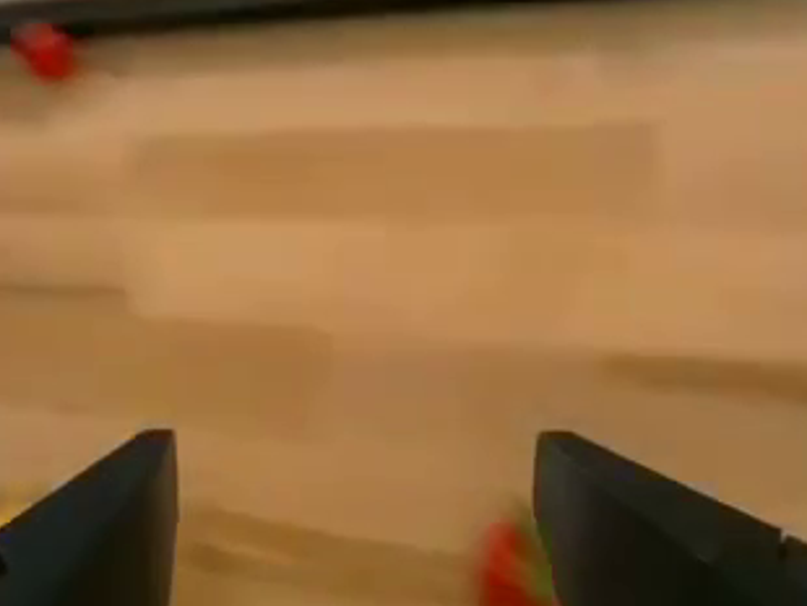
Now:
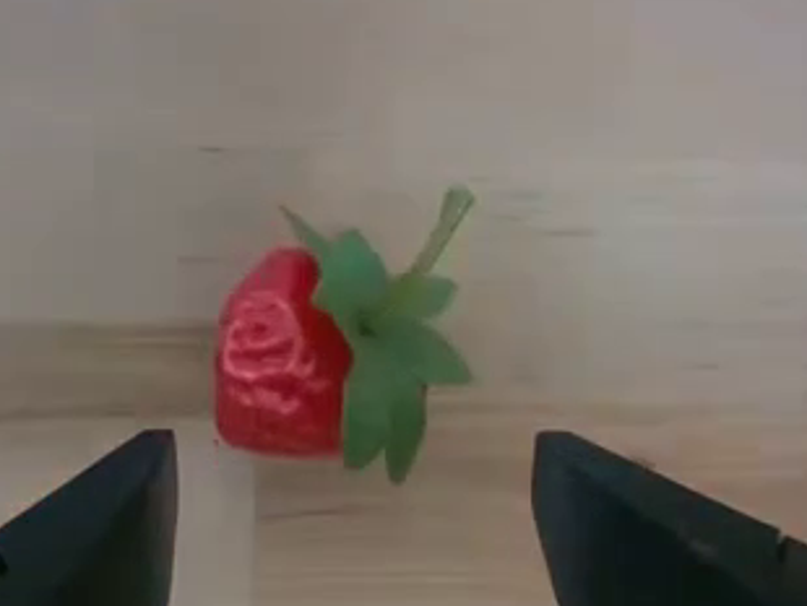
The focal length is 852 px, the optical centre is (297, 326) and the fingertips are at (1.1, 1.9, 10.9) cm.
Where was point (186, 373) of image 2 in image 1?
[464, 581]
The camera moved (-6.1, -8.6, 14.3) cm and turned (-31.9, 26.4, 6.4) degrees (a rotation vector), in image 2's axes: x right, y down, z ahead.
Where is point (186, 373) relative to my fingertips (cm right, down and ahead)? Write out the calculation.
Match in image 1: (464, 581)
Lens distortion: small
With the camera's turn undone = (464, 581) rotated by (31.9, -26.4, -6.4) degrees = (54, 89)
Disparity in y = 89 - 373 = -284 px
Pixels from centre = 89 - 326 = -237 px
Depth = (focal length · move down - pixels from centre · move ahead) / disparity = (852 · (-8.6) - (-237) · 14.3) / (-284) = (-7327.2 - (-3389.1)) / (-284) = -3938.1 / (-284) = 13.9 cm
Right of the camera = (x - centre x) · depth / focal length = (186 - 297) · 13.9 / 852 = -1.8 cm
Down from the camera = (y - centre y) · depth / focal length = (373 - 326) · 13.9 / 852 = 0.8 cm
From the fingertips = (right, down, depth) - fingertips = (-1.8, 0.8, 13.9) - (1.1, 1.9, 10.9) = (-2.9, -1.1, 3.0) cm
If I closed now, would that point be between the fingertips? no
